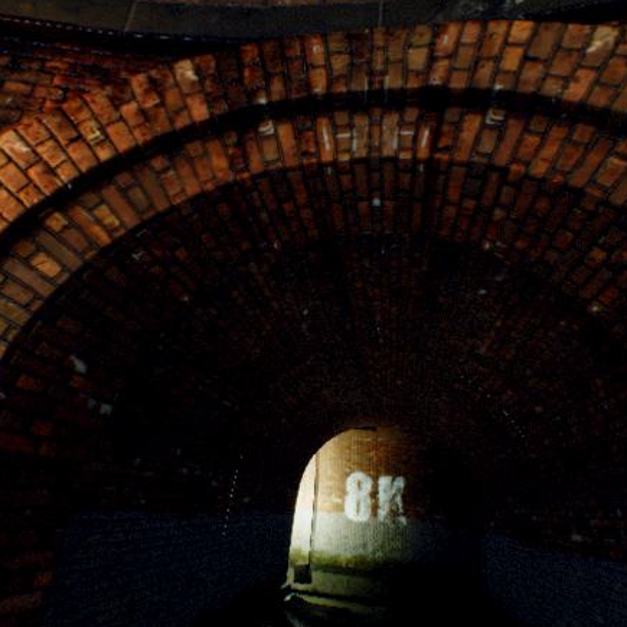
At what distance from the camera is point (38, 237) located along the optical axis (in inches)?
85.7

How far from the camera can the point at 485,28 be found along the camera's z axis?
2.24 metres

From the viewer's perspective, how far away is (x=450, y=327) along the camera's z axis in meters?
5.73

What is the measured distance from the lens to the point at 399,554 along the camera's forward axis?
14858 mm

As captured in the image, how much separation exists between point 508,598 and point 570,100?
9273 mm

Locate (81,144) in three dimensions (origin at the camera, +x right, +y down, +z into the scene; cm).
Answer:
(-112, -81, 222)

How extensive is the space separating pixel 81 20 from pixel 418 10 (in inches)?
72.2

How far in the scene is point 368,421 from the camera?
12.9 m

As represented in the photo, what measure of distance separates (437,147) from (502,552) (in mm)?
9181

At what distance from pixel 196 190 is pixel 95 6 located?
4.31ft

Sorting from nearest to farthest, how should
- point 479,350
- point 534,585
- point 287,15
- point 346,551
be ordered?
point 287,15
point 479,350
point 534,585
point 346,551

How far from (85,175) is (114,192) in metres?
0.15

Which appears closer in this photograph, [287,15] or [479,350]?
[287,15]

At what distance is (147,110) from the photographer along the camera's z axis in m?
2.31

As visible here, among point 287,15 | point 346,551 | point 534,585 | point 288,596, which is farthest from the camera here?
point 346,551

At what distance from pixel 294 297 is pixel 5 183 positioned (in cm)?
326

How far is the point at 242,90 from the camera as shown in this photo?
235cm

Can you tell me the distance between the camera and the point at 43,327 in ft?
7.03

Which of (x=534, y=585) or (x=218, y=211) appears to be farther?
(x=534, y=585)

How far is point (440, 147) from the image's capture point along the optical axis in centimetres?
224

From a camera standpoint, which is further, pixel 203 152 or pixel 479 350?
pixel 479 350

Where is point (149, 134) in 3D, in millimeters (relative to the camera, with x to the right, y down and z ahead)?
(-804, -872, 2265)

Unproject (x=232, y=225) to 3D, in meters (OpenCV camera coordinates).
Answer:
(-0.46, -0.50, 2.62)
